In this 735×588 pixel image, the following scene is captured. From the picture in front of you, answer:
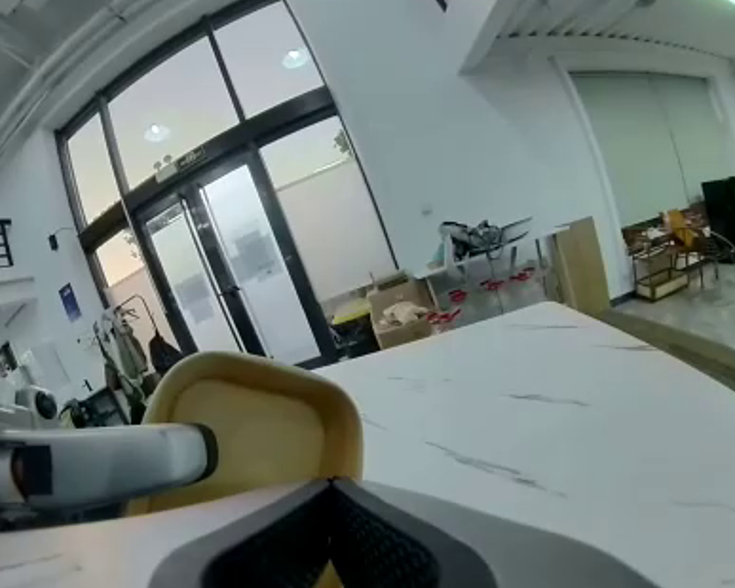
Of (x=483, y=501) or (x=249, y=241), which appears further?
(x=249, y=241)

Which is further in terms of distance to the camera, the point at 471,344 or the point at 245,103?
the point at 245,103

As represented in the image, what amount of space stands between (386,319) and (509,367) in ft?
5.50

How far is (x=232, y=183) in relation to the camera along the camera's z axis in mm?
2763

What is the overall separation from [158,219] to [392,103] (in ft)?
8.91

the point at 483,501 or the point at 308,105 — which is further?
the point at 308,105

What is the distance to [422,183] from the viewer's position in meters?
2.60

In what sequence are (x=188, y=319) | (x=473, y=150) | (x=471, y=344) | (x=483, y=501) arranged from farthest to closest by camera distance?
(x=188, y=319), (x=473, y=150), (x=471, y=344), (x=483, y=501)

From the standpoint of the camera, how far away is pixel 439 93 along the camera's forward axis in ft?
8.16

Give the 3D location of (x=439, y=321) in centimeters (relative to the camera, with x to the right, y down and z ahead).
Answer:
(45.5, 16.6, 179.3)

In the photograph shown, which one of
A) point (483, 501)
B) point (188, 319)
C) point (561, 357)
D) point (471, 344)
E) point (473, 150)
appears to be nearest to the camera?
point (483, 501)

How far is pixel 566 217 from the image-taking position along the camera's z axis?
2561mm

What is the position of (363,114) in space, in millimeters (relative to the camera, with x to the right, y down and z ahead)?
(-7, -1687, 2556)

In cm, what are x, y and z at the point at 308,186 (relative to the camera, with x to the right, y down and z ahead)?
(-56.7, -108.1, 280.1)

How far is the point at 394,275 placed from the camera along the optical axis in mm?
2485

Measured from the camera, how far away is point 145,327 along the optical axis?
9.064 ft

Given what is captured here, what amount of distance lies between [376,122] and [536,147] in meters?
1.51

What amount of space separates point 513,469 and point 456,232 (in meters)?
1.93

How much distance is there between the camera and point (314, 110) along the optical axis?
105.38 inches

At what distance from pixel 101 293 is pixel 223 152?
236.7 cm

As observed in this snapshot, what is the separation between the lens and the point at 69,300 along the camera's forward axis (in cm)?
249.6

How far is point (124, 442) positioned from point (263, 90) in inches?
139.31

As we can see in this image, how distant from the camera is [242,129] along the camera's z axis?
2658 millimetres
